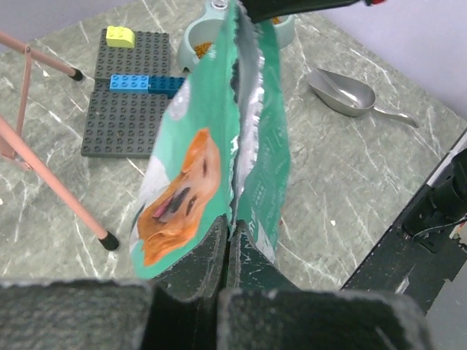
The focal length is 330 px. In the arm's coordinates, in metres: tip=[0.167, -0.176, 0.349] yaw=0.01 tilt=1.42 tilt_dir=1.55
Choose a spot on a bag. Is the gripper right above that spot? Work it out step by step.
Bag: pixel (237, 165)
Where the gripper would land: (199, 327)
Gap right in the image ~ -0.001 m
Gap up in the image ~ 0.025 m
Image right, in the arm's axes = (cos(yaw), sin(yaw)) = (cos(0.01), sin(0.01)) = (1.000, 0.010)
Image up, in the arm's axes = (-sin(yaw), cos(yaw)) = (-0.010, 1.000)
Move = gap right * image right + gap up * image up = -0.001 * (1.000, 0.010) + 0.025 * (-0.010, 1.000) = (-0.001, 0.025) m
Goal = tip + move = (0.167, -0.176) + (-0.001, 0.025) = (0.166, -0.151) m
Length of the move = sqrt((-0.001)**2 + 0.025**2) = 0.025 m
Lined up (within 0.02 m)? 0.025 >= 0.02, so no
